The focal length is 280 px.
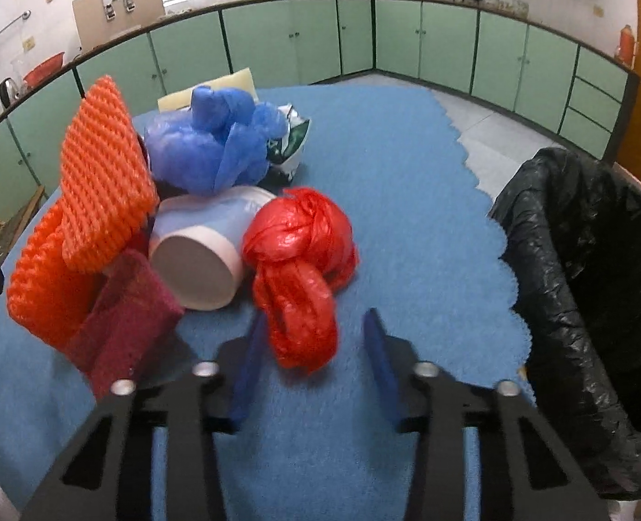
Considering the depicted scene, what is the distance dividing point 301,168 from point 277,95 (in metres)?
0.229

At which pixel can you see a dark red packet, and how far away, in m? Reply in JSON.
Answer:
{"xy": [126, 315], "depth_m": 0.111}

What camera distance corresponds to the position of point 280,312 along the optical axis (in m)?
0.117

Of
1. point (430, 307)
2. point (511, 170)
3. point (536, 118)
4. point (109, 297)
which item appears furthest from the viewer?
point (536, 118)

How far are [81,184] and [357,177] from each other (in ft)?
0.644

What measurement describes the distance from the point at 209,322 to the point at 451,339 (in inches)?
5.13

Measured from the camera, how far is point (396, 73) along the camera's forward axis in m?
1.948

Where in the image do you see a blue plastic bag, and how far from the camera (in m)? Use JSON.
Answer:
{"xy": [205, 144], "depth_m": 0.145}

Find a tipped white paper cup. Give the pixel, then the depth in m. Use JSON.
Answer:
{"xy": [196, 269], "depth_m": 0.132}

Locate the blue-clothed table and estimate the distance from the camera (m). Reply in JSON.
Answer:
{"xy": [408, 167], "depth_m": 0.224}

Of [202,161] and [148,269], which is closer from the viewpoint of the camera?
[148,269]

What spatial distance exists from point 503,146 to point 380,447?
1629mm

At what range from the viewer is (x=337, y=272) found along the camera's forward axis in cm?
14.5

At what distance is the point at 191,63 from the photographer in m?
1.164

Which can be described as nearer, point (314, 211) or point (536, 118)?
point (314, 211)

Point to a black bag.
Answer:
(592, 269)

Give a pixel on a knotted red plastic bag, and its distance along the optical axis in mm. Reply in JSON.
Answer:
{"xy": [297, 241], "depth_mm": 126}

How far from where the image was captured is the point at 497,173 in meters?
1.051

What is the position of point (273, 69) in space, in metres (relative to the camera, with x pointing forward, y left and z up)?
(1.508, 0.307, 1.233)

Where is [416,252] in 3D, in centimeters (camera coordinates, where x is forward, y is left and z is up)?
(16.8, -5.9, 0.5)

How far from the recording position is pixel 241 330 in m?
0.144

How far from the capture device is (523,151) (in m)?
1.174

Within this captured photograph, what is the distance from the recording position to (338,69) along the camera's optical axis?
1.849 meters
